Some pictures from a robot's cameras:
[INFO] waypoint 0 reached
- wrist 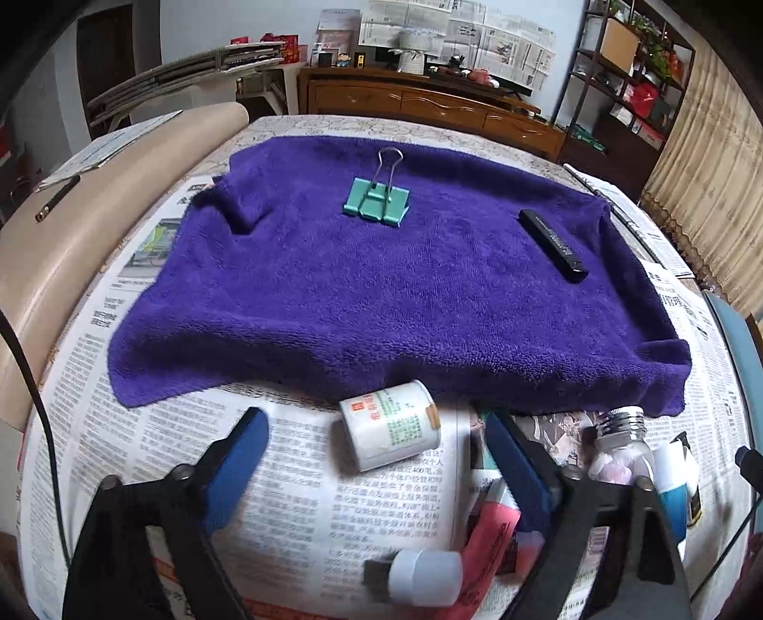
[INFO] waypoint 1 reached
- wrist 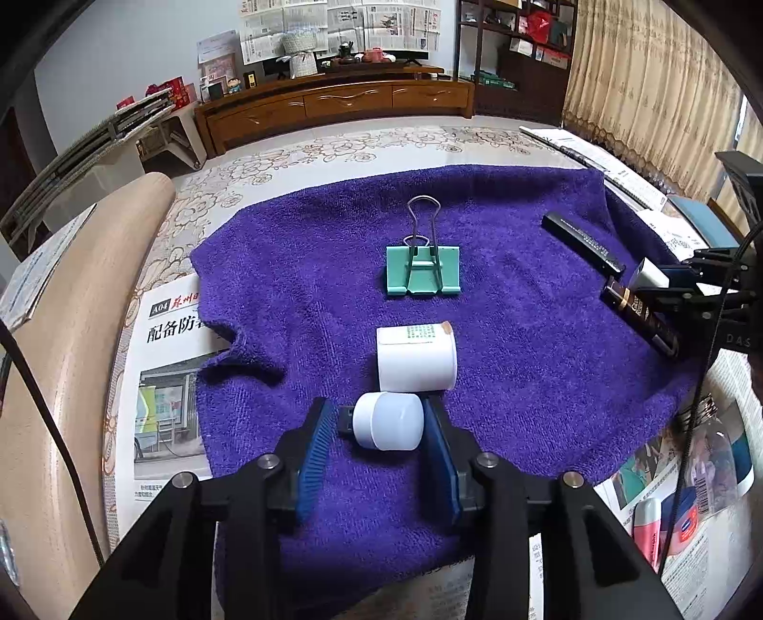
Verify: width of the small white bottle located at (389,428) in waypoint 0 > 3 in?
No.
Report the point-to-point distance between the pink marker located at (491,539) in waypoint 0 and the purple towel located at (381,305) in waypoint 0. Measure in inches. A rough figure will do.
5
